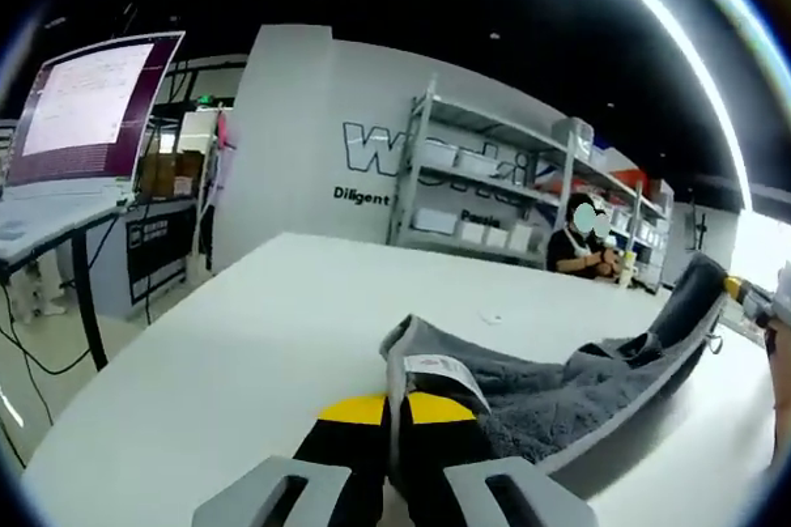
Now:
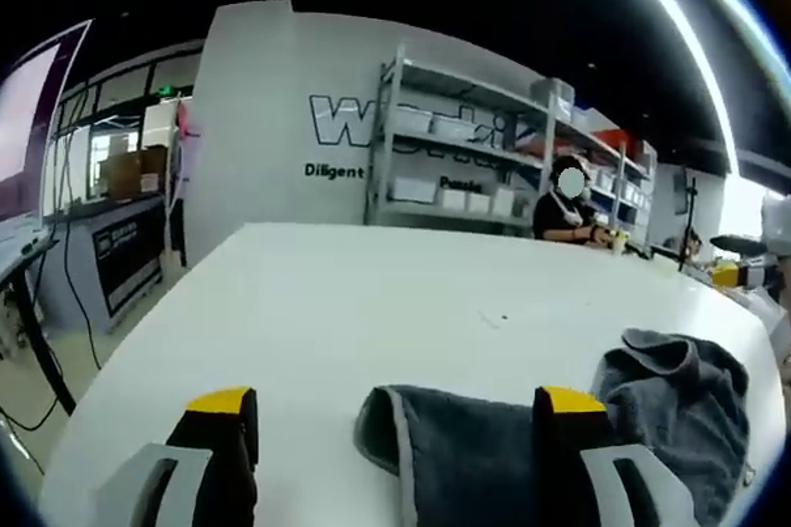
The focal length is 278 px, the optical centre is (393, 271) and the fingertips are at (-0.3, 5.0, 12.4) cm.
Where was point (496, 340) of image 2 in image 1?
[489, 330]
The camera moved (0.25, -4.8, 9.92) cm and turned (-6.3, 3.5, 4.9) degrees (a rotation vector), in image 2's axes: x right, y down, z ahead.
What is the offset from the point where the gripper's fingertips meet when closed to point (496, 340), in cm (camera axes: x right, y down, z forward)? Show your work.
Match in image 1: (489, 330)
Lens distortion: small
With the camera's turn undone = (489, 330) rotated by (6.3, -3.5, -4.9) degrees = (472, 291)
Shift in y = 291 - 340 = -49 px
Pixels from centre = 291 - 271 = 20 px
Depth = (focal length * move down - pixels from centre * move ahead) / shift = (278 * (-4.8) - 20 * 9.92) / (-49) = (-1334.4 - 198.4) / (-49) = -1532.8 / (-49) = 31.3 cm
Right of the camera: about 12.4 cm
Down from the camera: about 8.4 cm
From the fingertips = (right, down, depth) - fingertips = (12.4, 8.4, 31.3) - (-0.3, 5.0, 12.4) = (12.7, 3.4, 18.9) cm
If I closed now, would that point be between the fingertips? no
